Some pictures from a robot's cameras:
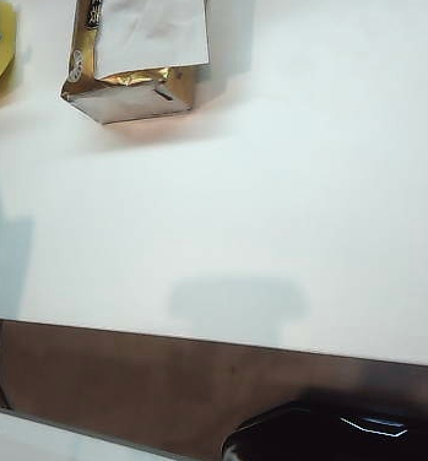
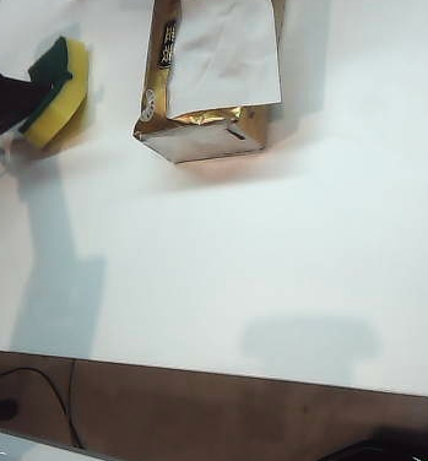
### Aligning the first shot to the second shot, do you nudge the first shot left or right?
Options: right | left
right

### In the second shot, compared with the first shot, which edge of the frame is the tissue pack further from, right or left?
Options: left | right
left

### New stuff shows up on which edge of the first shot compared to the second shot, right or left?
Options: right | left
right

